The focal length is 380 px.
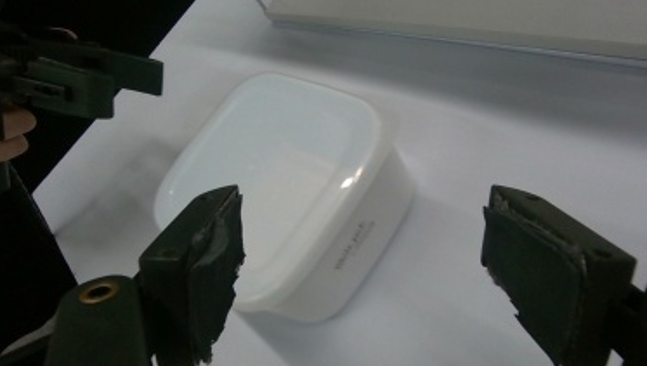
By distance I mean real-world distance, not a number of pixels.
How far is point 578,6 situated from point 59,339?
0.851 feet

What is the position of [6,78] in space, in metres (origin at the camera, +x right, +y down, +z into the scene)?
(-0.166, -0.054, 0.200)

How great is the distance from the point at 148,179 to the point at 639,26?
37.4 centimetres

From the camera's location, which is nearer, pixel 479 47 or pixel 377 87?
pixel 479 47

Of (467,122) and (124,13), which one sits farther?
(124,13)

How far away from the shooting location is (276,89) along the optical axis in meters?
0.215

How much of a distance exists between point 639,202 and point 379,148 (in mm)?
116

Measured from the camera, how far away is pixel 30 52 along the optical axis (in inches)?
8.77

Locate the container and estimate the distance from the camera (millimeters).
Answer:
(285, 181), 178 millimeters

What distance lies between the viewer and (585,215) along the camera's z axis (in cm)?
16.8

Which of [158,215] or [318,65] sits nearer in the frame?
[158,215]

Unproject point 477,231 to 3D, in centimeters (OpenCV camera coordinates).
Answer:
(7.8, 2.5, 18.8)

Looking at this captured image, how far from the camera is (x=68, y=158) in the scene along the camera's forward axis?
47.4 cm

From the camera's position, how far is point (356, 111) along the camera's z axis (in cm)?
17.6

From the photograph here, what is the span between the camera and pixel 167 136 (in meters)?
0.382

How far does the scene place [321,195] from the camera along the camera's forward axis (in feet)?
0.535

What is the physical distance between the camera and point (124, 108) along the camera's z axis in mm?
469

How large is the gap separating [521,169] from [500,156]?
0.043 ft
